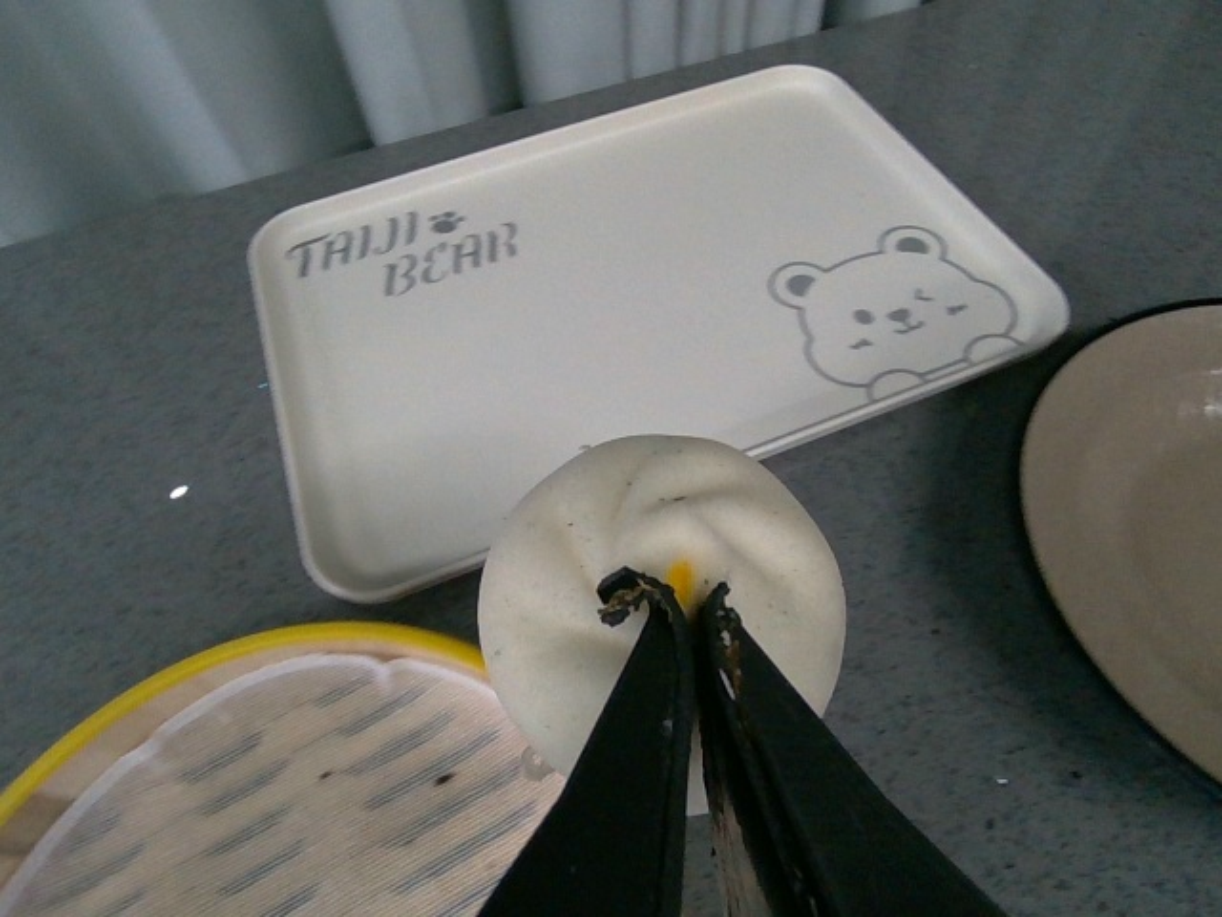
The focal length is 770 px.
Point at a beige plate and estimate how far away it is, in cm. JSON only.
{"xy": [1121, 453], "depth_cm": 30.3}
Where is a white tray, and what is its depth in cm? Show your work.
Position in the image: (680, 262)
Edges: (279, 426), (948, 181)
Size in pixels = √((948 - 279)² + (426 - 181)²) = 712 px
True size ≈ 37.7 cm
Distance from the camera = focal length × true size / size in pixels = 770 × 37.7 / 712 = 40.8 cm
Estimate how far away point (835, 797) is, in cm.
6.6
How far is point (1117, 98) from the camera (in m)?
0.472
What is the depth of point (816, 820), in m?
0.063
